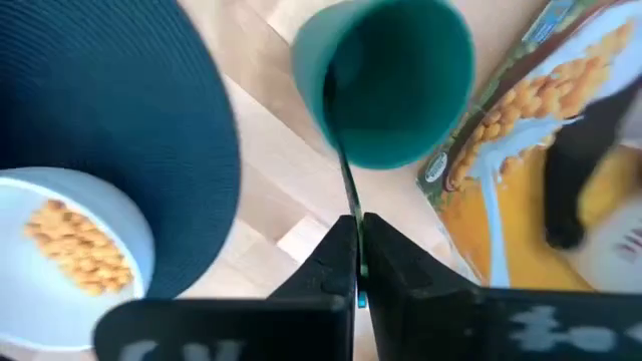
<question>Could you work out the distance between the small dark-green cup at <386, 91> and pixel <119, 54>? Round it. Tell me briefly.</question>
<answer>Roughly 8 inches in a straight line.</answer>
<question>How far does pixel <48, 72> lie from the point of view of this shot? Round it. Tell me briefly.</question>
<answer>Looks like 9 inches.</answer>
<question>If I'm looking through this camera, how far away is the small dark-green cup at <386, 91>? Round it. Answer in a sentence.</question>
<answer>It's 8 inches away.</answer>
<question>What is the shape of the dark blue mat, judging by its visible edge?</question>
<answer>Round, with a curved edge</answer>
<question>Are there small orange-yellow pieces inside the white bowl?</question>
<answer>Yes, there are small orange-yellow pieces inside the white bowl.</answer>
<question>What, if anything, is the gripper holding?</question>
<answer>The gripper is holding a thin, dark teal utensil.</answer>
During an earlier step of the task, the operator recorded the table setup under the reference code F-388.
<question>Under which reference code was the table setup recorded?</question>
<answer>The table setup was recorded under the reference code F-388.</answer>
